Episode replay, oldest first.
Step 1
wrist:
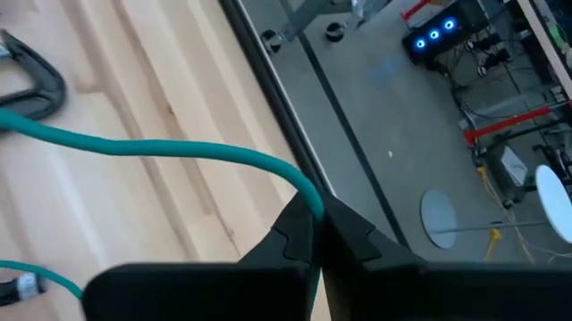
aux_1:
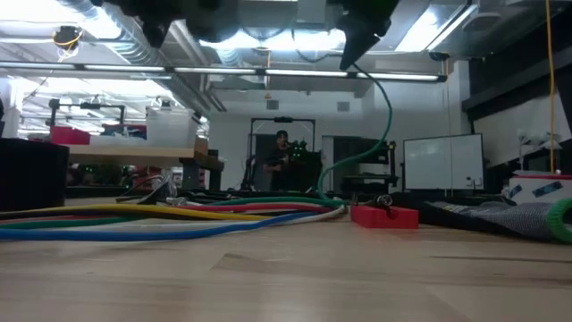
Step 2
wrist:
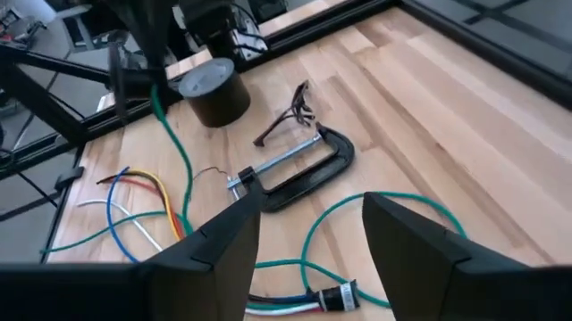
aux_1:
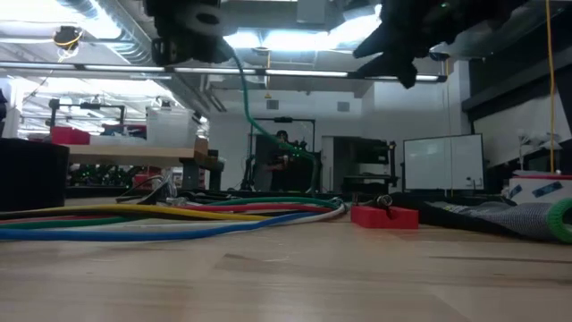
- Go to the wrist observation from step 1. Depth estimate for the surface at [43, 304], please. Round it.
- 24 centimeters
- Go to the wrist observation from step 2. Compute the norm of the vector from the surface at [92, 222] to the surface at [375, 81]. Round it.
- 51 centimeters
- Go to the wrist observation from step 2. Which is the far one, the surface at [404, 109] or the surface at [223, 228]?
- the surface at [404, 109]
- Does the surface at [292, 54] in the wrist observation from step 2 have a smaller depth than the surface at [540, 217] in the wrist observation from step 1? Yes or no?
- yes
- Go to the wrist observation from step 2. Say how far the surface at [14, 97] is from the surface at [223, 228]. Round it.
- 67 centimeters
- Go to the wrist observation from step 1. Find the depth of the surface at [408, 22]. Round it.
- 266 centimeters
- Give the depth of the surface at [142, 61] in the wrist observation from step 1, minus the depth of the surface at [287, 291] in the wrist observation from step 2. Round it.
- 5 centimeters
